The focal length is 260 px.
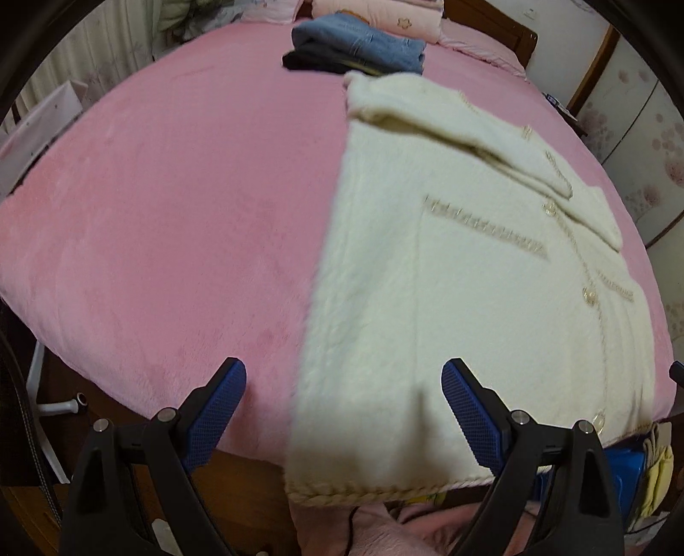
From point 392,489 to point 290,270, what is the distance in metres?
0.144

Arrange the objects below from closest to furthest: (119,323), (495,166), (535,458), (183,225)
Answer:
(535,458) < (119,323) < (183,225) < (495,166)

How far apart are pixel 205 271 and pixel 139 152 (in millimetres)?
223

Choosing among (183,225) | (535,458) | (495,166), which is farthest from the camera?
(495,166)

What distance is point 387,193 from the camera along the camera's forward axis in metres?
0.180

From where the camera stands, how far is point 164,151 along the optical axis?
219 mm

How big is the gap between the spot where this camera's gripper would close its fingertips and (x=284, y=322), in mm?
44

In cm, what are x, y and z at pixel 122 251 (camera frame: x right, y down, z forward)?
(-18.3, -3.2, 16.4)

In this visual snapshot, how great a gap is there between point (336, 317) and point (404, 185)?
121 millimetres

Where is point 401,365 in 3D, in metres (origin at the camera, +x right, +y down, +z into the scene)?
(0.032, 0.039, 0.132)

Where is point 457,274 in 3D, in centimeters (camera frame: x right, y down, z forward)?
(7.8, -1.0, 16.3)

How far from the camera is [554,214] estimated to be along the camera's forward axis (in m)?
0.235

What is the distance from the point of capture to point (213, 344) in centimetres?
14.5

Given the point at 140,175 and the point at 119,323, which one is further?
the point at 140,175

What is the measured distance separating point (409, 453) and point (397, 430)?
15 millimetres

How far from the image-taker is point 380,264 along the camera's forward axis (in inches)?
6.10

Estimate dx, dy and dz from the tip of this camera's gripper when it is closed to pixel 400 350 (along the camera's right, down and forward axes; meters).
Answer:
(0.032, -0.003, 0.005)

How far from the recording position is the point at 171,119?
254 millimetres

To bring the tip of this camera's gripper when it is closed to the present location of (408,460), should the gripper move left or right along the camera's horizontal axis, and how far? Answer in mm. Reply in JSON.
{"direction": "right", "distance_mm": 34}

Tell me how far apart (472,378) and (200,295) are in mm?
164

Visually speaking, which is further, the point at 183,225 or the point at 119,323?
the point at 183,225

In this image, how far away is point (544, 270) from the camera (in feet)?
0.589

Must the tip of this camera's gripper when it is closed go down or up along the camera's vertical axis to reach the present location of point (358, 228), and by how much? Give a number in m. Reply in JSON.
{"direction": "up", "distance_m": 0.073}

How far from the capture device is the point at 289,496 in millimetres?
94

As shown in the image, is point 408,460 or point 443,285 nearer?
point 408,460

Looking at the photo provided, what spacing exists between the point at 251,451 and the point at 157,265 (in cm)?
14.6

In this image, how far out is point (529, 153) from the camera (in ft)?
1.083
